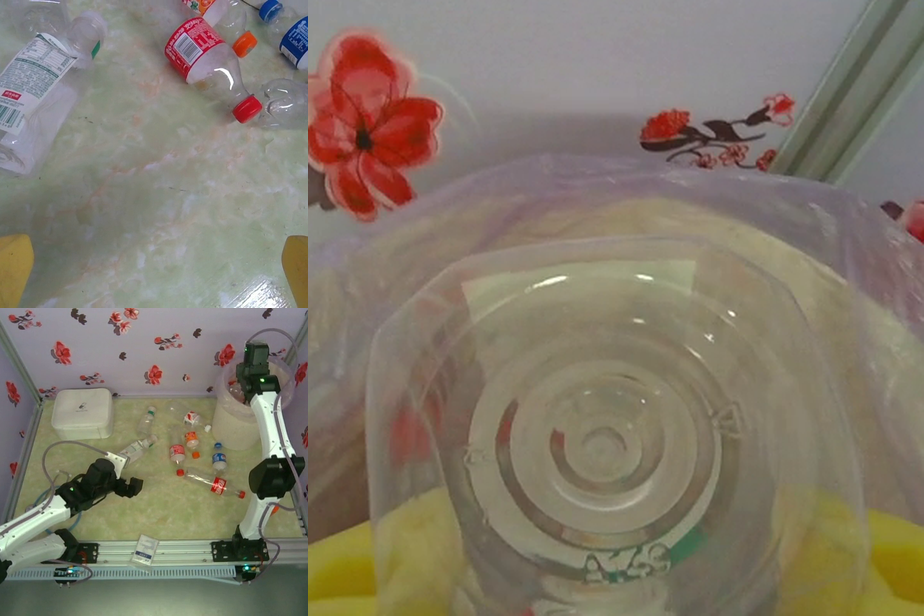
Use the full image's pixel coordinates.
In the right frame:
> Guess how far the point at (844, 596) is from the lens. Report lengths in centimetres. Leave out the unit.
6.1
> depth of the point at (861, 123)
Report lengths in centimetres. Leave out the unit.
36.5
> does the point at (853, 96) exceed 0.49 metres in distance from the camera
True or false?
false
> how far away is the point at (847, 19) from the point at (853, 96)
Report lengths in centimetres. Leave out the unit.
4.5
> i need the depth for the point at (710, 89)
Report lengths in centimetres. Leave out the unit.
34.8
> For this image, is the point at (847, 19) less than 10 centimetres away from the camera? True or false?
false
